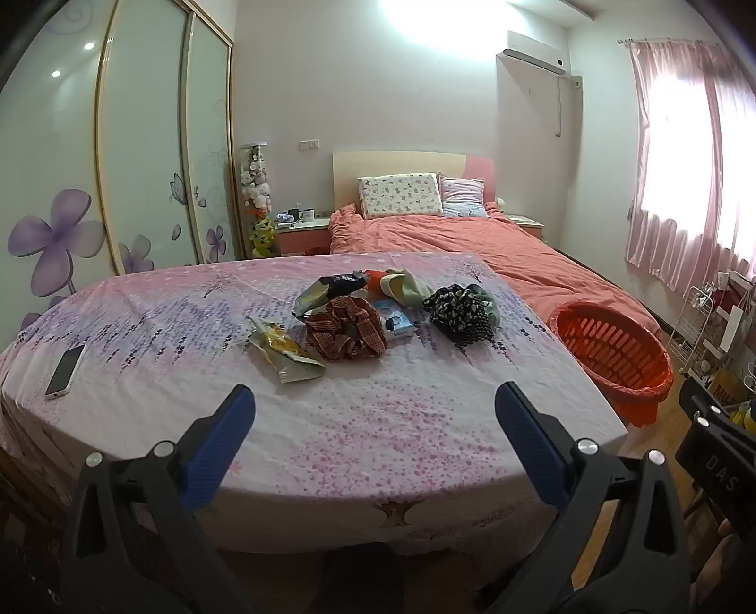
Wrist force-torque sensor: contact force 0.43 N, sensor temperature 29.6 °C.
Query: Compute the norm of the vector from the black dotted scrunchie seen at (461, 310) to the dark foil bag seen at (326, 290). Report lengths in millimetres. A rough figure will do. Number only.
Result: 176
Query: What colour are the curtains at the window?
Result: Pink
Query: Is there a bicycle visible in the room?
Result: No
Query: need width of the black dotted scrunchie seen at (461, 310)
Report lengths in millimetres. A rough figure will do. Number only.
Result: 65
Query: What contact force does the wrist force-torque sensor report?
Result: The wrist force-torque sensor reports a contact force of 0.43 N.
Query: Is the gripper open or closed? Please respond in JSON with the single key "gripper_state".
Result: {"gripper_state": "open"}
